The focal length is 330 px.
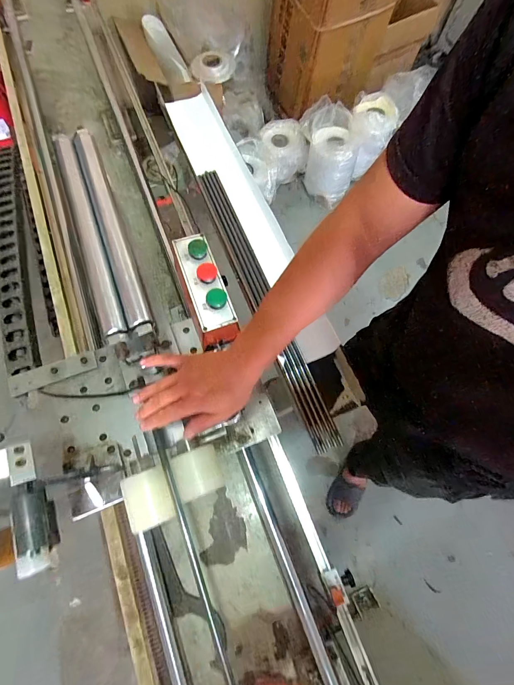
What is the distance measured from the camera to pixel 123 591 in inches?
24.54

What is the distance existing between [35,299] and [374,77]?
7.446ft

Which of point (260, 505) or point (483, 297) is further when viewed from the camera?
point (260, 505)

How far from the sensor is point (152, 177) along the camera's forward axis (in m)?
1.020

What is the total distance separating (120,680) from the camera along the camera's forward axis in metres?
1.228

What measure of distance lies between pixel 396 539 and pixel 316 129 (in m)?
1.843

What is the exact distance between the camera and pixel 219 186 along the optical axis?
89.7 centimetres

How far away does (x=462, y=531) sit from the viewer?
130.4 cm

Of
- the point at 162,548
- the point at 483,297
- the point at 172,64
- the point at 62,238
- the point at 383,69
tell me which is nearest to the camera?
the point at 483,297

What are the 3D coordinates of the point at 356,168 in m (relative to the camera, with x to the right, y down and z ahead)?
(0.507, -0.890, 1.700)

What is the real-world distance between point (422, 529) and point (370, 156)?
5.583 ft

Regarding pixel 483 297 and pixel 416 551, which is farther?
pixel 416 551

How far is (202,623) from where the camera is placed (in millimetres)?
598

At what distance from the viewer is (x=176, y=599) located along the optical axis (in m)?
0.618

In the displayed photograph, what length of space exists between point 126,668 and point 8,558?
1.214m

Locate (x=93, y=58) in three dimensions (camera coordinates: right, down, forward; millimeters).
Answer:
(-655, -1135, 1328)

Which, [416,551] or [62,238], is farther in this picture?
[416,551]

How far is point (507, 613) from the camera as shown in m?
1.178

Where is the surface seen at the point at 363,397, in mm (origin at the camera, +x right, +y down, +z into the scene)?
(212, 109, 659)

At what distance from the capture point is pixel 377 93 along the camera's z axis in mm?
1597

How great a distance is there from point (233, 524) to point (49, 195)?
3.236ft

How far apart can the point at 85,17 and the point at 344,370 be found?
5.593 ft

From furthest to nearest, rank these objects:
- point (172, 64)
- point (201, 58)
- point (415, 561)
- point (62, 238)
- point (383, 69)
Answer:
1. point (383, 69)
2. point (172, 64)
3. point (201, 58)
4. point (415, 561)
5. point (62, 238)
